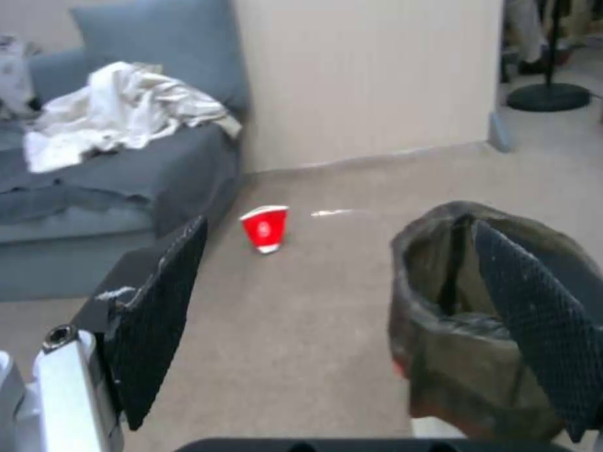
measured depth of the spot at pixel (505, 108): 5.8 ft
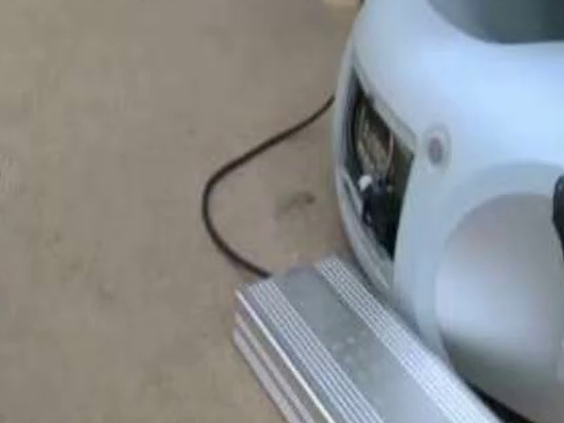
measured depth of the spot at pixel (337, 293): 2.0 ft
